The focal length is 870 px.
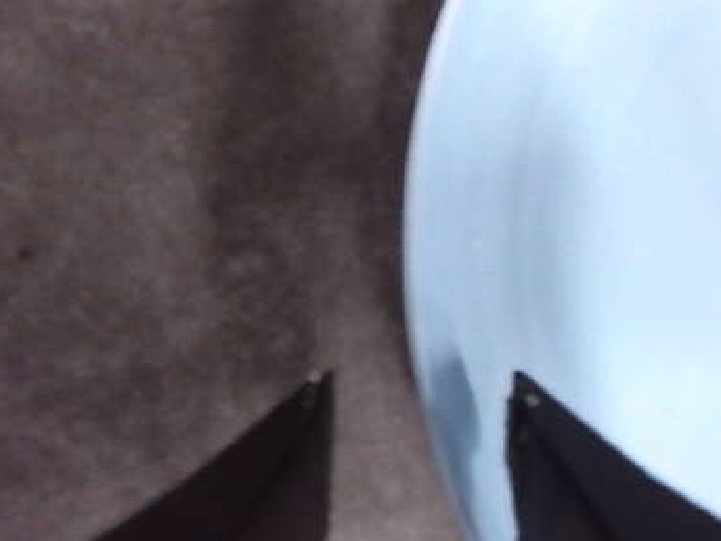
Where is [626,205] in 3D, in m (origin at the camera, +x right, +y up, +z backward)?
(0.048, 0.012, -0.152)

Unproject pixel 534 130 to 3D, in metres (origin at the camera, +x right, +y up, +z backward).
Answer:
(0.030, 0.024, -0.149)

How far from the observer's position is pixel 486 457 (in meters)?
0.146

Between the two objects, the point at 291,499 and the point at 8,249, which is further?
the point at 8,249

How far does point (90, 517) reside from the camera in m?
0.147

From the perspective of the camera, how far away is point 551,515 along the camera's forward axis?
0.105 meters

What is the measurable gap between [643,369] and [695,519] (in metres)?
0.070

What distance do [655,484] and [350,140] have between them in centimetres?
7.9

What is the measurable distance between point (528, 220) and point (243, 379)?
0.056 meters

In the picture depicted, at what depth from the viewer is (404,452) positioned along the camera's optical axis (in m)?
0.152

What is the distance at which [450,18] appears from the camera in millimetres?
142

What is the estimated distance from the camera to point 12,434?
145 millimetres

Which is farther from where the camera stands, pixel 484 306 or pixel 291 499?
pixel 484 306

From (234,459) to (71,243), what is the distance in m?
0.058

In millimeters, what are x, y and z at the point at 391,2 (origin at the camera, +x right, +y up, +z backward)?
(5, 46, -148)

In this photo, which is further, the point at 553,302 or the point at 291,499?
the point at 553,302

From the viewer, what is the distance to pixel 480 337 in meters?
0.147

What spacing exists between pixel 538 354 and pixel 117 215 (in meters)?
0.075

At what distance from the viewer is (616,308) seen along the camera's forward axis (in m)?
0.153

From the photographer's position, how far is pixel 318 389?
0.126 meters

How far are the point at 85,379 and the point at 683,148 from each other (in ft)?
0.362
